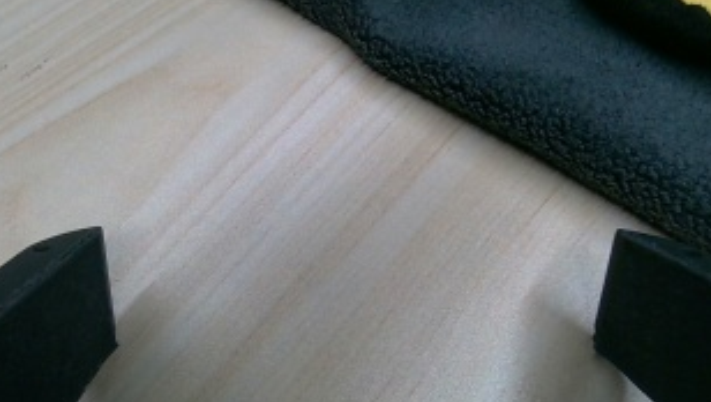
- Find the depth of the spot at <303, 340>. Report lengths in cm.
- 9.6cm or so.
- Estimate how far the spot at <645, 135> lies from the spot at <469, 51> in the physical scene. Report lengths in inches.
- Roughly 1.6in.
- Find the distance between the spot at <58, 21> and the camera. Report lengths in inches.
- It's roughly 5.1in from the lens.
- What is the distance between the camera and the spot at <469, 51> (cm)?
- It's about 12.1cm away.
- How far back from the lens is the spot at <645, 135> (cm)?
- The depth is 11.0cm.
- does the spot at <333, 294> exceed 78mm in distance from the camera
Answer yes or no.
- yes
